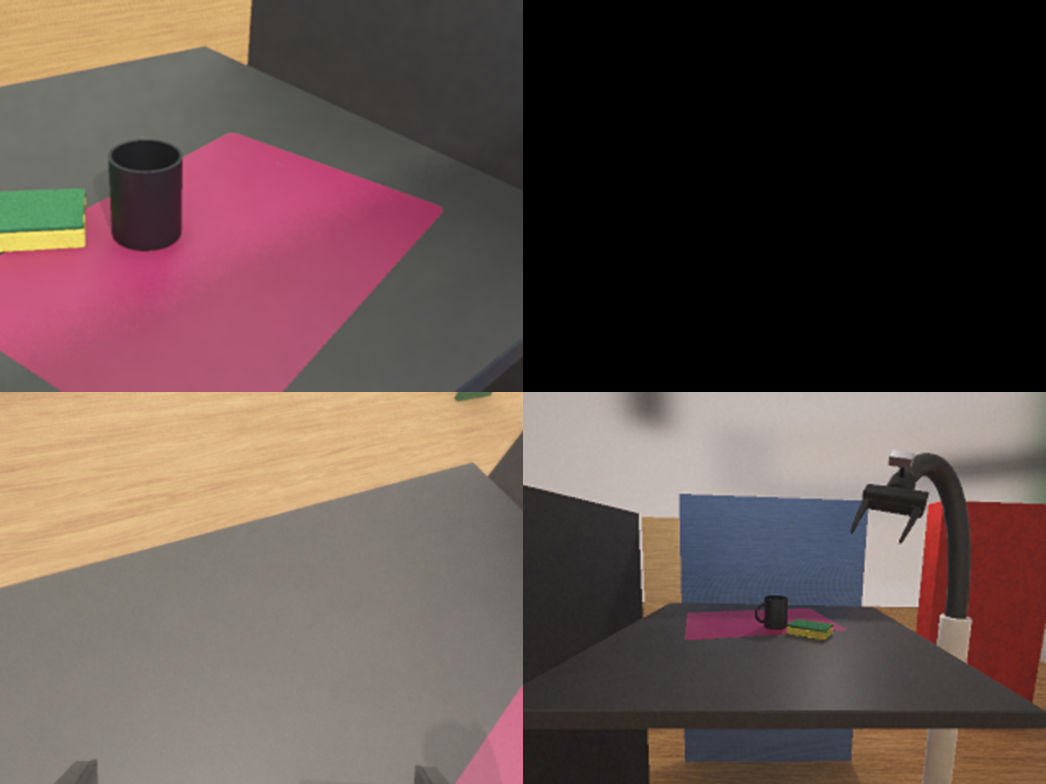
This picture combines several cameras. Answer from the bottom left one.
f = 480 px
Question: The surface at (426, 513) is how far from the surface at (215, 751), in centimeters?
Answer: 44.2 centimeters

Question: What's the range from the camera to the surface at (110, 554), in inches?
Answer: 60.2 inches

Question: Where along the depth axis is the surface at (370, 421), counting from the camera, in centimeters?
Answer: 227.9 centimeters

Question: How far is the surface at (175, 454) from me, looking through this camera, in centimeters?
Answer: 185.5 centimeters

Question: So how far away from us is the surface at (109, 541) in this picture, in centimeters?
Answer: 155.7 centimeters

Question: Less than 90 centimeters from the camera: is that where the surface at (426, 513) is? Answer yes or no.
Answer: yes

